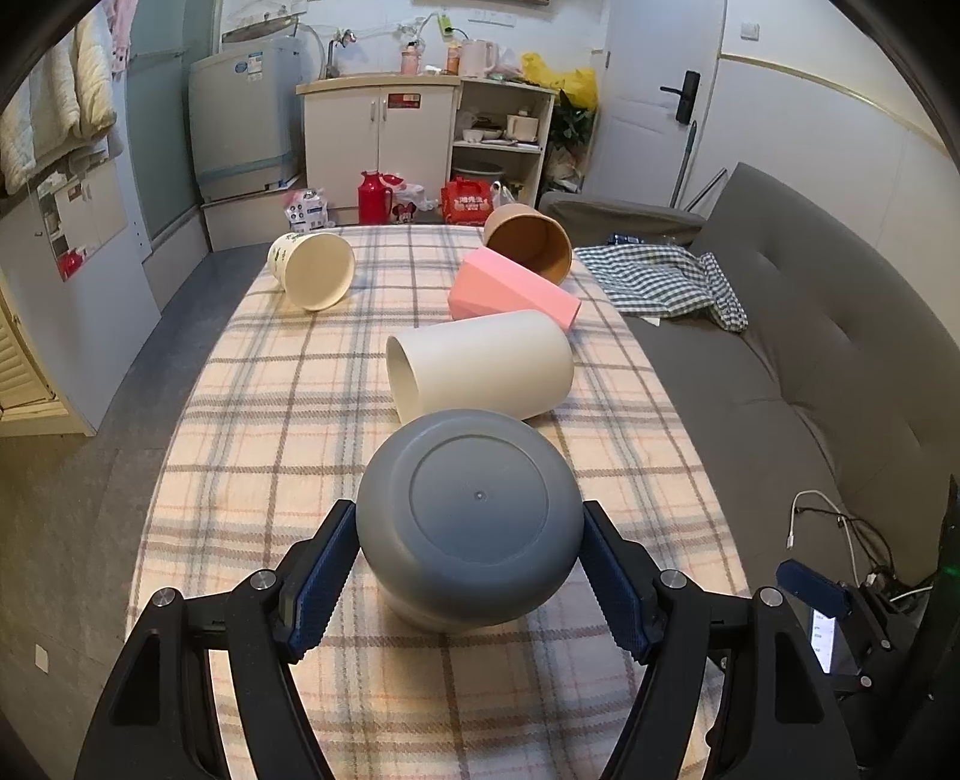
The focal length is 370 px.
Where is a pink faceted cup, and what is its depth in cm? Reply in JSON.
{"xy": [510, 291], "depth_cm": 26.7}
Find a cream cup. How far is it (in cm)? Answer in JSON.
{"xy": [312, 270], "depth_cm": 29.2}
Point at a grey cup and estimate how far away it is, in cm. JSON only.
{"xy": [471, 515], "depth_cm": 9.5}
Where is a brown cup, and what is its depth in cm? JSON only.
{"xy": [528, 239], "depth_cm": 36.1}
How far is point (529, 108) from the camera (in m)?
1.473
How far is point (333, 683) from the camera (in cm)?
13.3
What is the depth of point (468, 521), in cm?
9.4
